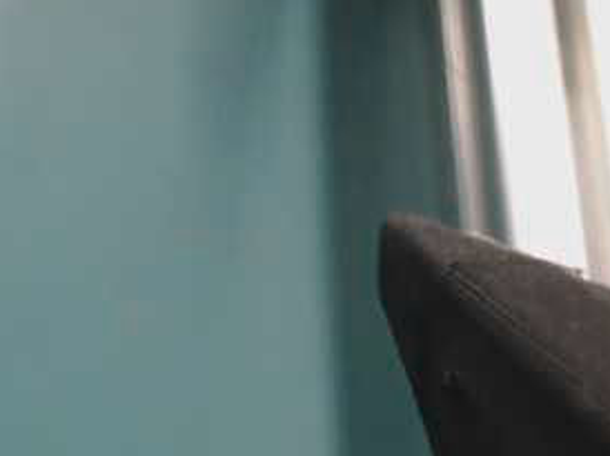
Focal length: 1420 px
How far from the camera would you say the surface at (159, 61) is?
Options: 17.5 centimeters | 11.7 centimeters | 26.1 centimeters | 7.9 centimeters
26.1 centimeters
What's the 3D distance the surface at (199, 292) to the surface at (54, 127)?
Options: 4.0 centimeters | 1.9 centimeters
4.0 centimeters
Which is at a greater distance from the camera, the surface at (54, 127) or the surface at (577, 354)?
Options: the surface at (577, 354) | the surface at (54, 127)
the surface at (54, 127)
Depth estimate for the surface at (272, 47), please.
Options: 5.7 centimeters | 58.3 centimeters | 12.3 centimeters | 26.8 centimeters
26.8 centimeters
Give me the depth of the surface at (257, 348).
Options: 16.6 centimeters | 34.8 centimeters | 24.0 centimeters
24.0 centimeters
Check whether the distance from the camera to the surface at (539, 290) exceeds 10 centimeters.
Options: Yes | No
Yes
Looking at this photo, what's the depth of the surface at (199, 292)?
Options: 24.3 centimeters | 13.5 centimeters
24.3 centimeters
